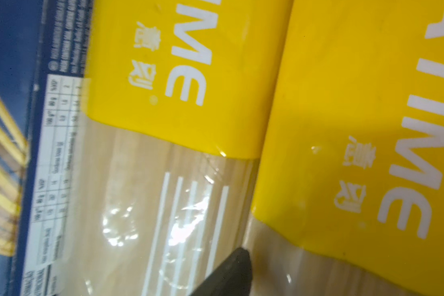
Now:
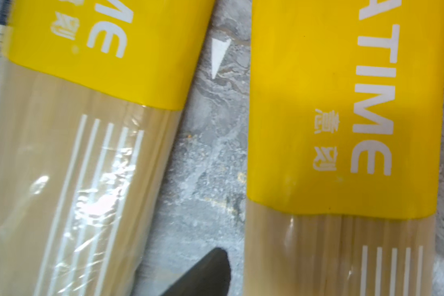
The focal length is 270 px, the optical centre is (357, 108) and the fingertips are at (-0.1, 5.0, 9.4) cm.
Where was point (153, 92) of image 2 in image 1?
[234, 141]
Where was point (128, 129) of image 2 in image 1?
[211, 186]
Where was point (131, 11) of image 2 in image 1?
[210, 50]
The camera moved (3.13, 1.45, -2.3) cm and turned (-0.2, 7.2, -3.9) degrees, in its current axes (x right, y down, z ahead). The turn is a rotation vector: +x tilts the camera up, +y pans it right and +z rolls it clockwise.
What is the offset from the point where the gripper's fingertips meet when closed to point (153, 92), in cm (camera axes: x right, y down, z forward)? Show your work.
Match in image 1: (234, 141)
Lens distortion: small
Corrected for the turn = (234, 141) rotated by (0.2, -7.2, 3.9) degrees = (188, 132)
Shift in y = 132 - 92 = 40 px
Pixels from centre = 132 - 108 = 24 px
Depth = (focal length × move down - pixels from centre × move ahead) / shift = (270 × 1.45 - 24 × (-2.3)) / 40 = (391.5 - (-55.2)) / 40 = 446.7 / 40 = 11.2 cm
Right of the camera = (x - centre x) × depth / focal length = (153 - 357) × 11.2 / 270 = -8.5 cm
Down from the camera = (y - centre y) × depth / focal length = (92 - 108) × 11.2 / 270 = -0.7 cm
From the fingertips = (right, down, depth) - fingertips = (-8.5, -0.7, 11.2) - (-0.1, 5.0, 9.4) = (-8.4, -5.7, 1.8) cm
Between the fingers? no
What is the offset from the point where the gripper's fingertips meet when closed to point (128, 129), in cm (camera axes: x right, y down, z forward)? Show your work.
Match in image 1: (211, 186)
Lens distortion: small
Corrected for the turn = (211, 186) rotated by (0.2, -7.2, 3.9) degrees = (158, 179)
Shift in y = 179 - 129 = 50 px
Pixels from centre = 179 - 108 = 71 px
Depth = (focal length × move down - pixels from centre × move ahead) / shift = (270 × 1.45 - 71 × (-2.3)) / 50 = (391.5 - (-163.3)) / 50 = 554.8 / 50 = 11.1 cm
Right of the camera = (x - centre x) × depth / focal length = (128 - 357) × 11.1 / 270 = -9.4 cm
Down from the camera = (y - centre y) × depth / focal length = (129 - 108) × 11.1 / 270 = 0.9 cm
From the fingertips = (right, down, depth) - fingertips = (-9.4, 0.9, 11.1) - (-0.1, 5.0, 9.4) = (-9.3, -4.1, 1.7) cm
Between the fingers? no
